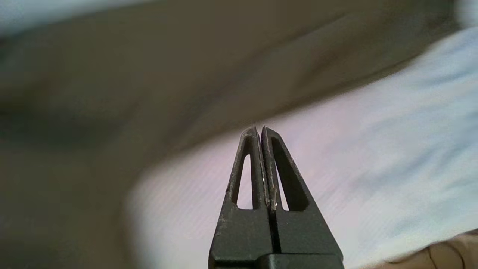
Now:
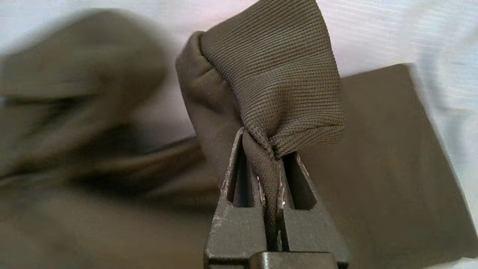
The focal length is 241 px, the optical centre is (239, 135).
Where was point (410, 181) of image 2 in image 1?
[206, 87]
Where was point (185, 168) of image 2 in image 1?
out of view
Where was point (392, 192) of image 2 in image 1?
[189, 97]
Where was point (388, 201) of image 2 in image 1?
[183, 104]
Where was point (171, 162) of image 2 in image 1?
out of view
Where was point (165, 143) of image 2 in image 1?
out of view
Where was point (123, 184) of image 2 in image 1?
out of view
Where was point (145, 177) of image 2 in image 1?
out of view
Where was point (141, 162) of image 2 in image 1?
out of view
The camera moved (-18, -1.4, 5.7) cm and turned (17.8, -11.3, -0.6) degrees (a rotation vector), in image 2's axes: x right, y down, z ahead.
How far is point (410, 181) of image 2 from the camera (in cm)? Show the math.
Same point in image 1: (206, 87)
Lens distortion: small
With the camera's turn undone = (206, 87) rotated by (-17.8, 11.3, 0.6) degrees = (254, 163)
Shift in x = 254 - 410 = -156 px
Pixels from centre = 254 - 239 = 15 px
Depth = (focal length * move right - pixels from centre * move ahead) / shift = (241 * (-18) - 15 * 5.7) / (-156) = (-4338 - 85.5) / (-156) = -4423.5 / (-156) = 28.4 cm
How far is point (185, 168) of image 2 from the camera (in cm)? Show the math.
Same point in image 1: out of view, so can't triangulate
Estimated depth: about 27.4 cm
